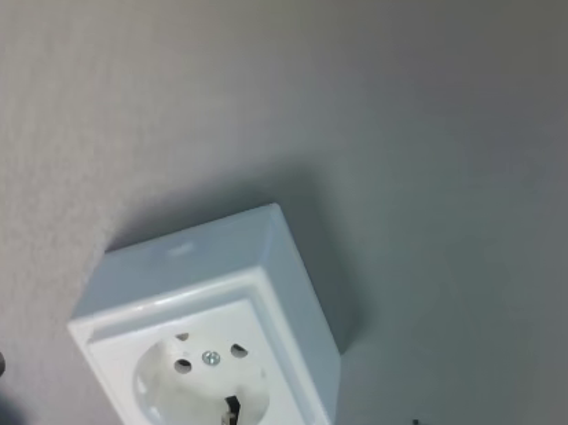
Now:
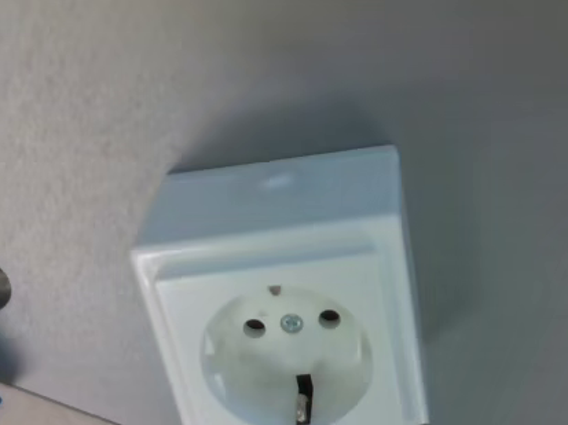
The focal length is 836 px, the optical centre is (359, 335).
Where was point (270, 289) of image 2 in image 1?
[178, 337]
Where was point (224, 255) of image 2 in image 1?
[138, 316]
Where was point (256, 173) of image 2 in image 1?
[168, 244]
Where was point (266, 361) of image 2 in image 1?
[197, 390]
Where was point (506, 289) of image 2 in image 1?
[396, 301]
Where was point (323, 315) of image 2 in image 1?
[234, 348]
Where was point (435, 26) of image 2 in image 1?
[284, 108]
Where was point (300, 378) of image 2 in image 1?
[229, 400]
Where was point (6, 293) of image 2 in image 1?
[2, 363]
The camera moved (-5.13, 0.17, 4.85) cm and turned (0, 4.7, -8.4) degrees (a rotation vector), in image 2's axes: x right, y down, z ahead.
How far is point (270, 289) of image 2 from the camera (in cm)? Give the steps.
In image 1: (178, 337)
Lens distortion: small
Corrected for the turn = (178, 337) rotated by (0, -4.7, 8.4) degrees = (107, 305)
Shift in x = 107 - 270 = -163 px
Pixels from centre = 107 - 359 = -252 px
Depth = (focal length * move right - pixels from centre * move ahead) / shift = (836 * (-5.13) - (-252) * 4.85) / (-163) = (-4288.68 - (-1222.2)) / (-163) = -3066.48 / (-163) = 18.8 cm
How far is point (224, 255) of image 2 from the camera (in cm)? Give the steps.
In image 1: (138, 316)
Lens distortion: small
Corrected for the turn = (138, 316) rotated by (0, -4.7, 8.4) degrees = (68, 278)
Shift in x = 68 - 224 = -156 px
Pixels from centre = 68 - 359 = -291 px
Depth = (focal length * move right - pixels from centre * move ahead) / shift = (836 * (-5.13) - (-291) * 4.85) / (-156) = (-4288.68 - (-1411.35)) / (-156) = -2877.33 / (-156) = 18.4 cm
